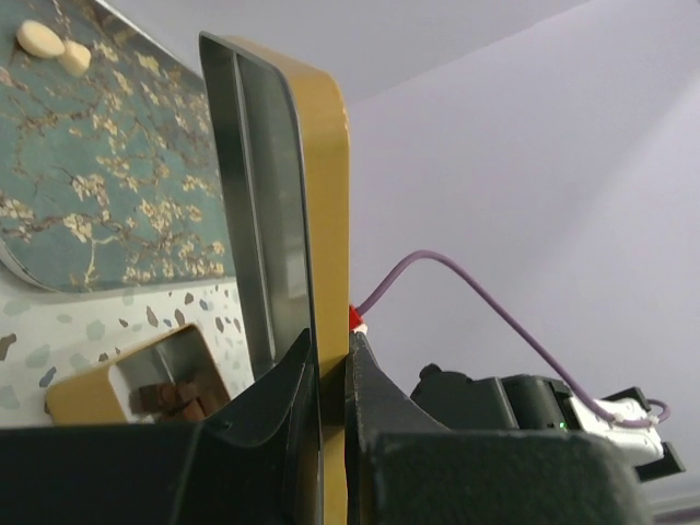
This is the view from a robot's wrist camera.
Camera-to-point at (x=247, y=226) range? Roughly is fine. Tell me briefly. Somewhere near 201 mm.
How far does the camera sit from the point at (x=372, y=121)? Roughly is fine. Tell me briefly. The point at (x=372, y=121) sits about 989 mm away.
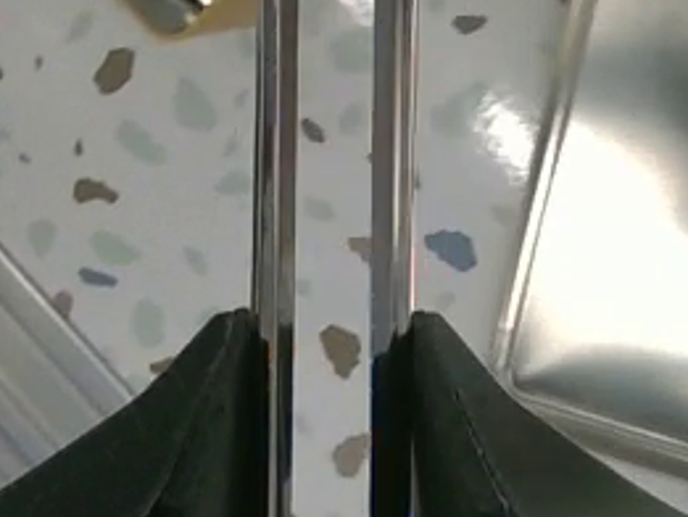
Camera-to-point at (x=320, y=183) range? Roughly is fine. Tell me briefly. Somewhere near 354 mm.
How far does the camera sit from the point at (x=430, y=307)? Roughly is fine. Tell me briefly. The point at (x=430, y=307) sits about 353 mm away.
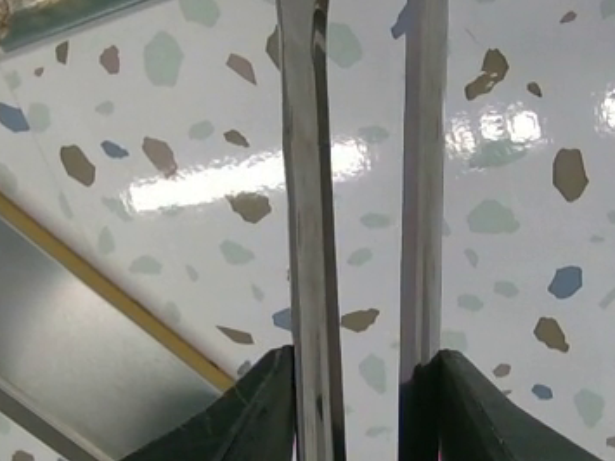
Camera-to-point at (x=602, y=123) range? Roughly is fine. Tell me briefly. Somewhere near 231 mm.
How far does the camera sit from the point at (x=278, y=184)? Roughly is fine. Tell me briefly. The point at (x=278, y=184) sits about 280 mm away.
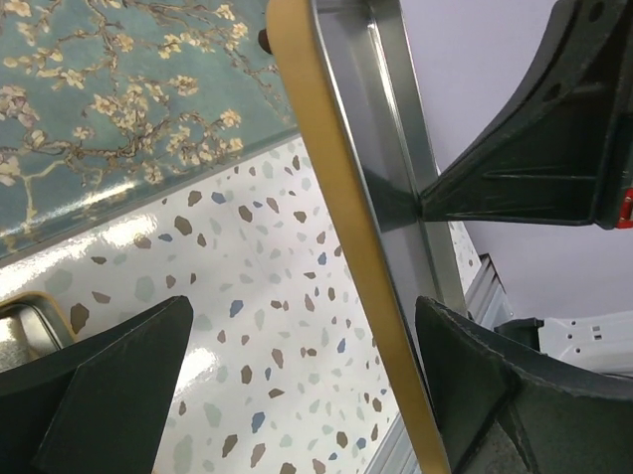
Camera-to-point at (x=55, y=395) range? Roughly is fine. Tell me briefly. Somewhere near 73 mm.
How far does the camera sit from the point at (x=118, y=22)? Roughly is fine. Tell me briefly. The point at (x=118, y=22) sits about 343 mm away.
